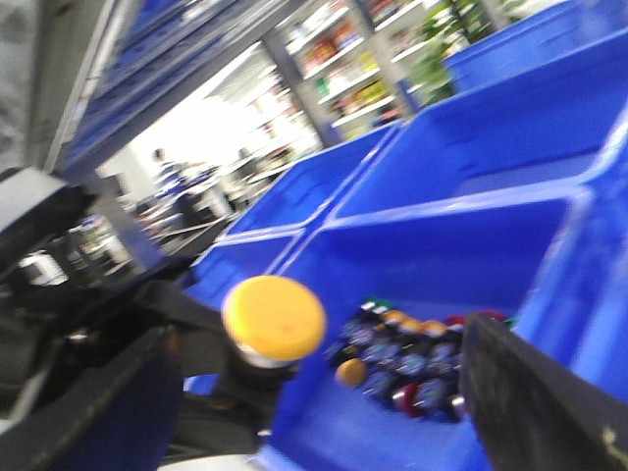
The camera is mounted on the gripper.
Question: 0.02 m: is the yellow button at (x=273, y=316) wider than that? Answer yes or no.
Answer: Yes

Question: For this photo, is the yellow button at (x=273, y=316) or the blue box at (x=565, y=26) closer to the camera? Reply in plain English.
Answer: The yellow button sits closer.

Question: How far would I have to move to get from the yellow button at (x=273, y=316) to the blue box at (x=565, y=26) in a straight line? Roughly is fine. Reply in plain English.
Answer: Around 1.46 m, point to point.

